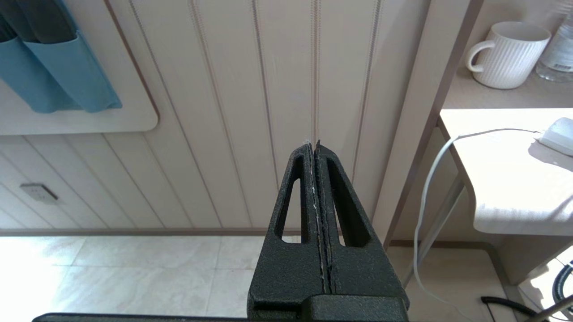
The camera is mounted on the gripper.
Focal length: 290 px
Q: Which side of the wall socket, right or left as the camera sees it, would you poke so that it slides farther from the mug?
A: Right
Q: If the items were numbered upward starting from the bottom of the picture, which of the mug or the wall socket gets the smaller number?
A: The wall socket
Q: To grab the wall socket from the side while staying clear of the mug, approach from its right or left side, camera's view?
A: Left
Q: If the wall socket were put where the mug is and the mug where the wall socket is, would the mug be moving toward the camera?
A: No
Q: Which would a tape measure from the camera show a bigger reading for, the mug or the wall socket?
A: The wall socket
